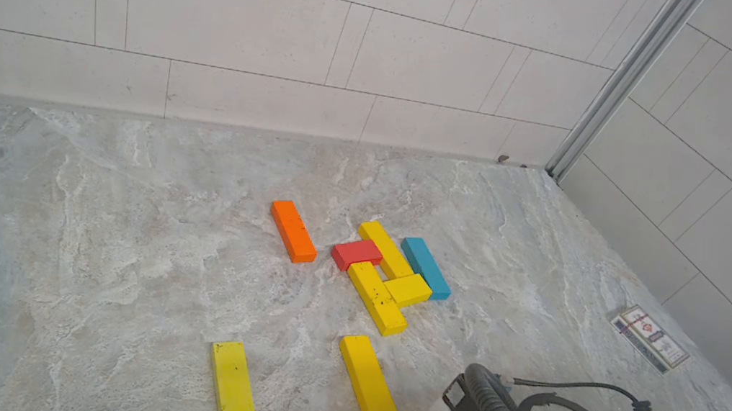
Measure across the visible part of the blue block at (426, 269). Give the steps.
Actual size ~ 8.7 cm
Endpoints: (408, 237), (443, 299)
Apparent size = sqrt((443 - 408)**2 + (299 - 237)**2) = 71 px
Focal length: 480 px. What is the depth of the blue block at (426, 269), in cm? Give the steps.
Depth = focal length * actual size / apparent size = 480 * 8.7 / 71 = 58.8 cm
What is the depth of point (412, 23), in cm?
69.3
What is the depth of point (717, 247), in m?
0.734
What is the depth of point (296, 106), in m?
0.733
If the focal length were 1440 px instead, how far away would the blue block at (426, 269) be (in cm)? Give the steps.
Depth = focal length * actual size / apparent size = 1440 * 8.7 / 71 = 176.5 cm
